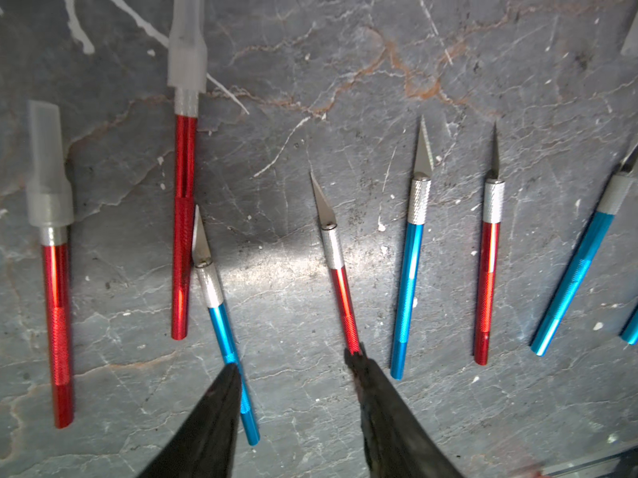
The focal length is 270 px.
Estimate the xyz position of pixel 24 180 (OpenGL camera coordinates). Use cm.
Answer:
(-11.1, 2.0, -9.1)

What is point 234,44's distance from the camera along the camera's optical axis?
0.306 feet

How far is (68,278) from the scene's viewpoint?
0.10 m

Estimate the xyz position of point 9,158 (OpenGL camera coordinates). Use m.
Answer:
(-0.113, 0.027, -0.088)

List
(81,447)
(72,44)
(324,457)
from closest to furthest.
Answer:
(72,44)
(81,447)
(324,457)

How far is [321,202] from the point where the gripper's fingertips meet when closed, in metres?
0.07

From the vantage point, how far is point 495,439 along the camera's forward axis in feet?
0.76

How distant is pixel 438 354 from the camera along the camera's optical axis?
179mm

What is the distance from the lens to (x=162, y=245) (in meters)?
0.11

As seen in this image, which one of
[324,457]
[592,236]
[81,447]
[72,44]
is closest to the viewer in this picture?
[72,44]

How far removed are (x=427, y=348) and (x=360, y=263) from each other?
77 millimetres

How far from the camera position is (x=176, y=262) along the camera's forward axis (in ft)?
0.36

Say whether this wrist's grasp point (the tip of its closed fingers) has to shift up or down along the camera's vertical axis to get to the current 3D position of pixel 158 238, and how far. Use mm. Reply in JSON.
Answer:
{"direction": "up", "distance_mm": 47}

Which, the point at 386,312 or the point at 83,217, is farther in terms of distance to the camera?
the point at 386,312

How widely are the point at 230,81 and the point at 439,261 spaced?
0.429 ft

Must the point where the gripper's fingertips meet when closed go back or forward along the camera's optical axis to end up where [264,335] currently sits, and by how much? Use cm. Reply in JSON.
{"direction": "forward", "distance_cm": 4.4}

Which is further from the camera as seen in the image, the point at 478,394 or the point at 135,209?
the point at 478,394

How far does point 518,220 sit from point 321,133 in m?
0.12

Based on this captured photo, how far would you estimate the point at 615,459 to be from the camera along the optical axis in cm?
29.6

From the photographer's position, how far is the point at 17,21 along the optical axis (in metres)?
0.08

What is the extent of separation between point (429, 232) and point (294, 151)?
0.08 m

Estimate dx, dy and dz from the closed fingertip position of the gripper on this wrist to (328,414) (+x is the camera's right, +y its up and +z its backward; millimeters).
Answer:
(12, -57, -78)

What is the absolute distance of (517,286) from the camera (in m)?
0.17

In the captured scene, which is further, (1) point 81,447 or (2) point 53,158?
(1) point 81,447

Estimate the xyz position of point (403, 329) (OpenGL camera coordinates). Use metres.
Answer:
(0.046, -0.047, -0.154)

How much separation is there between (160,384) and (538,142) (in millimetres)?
224

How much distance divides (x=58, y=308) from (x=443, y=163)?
17.8cm
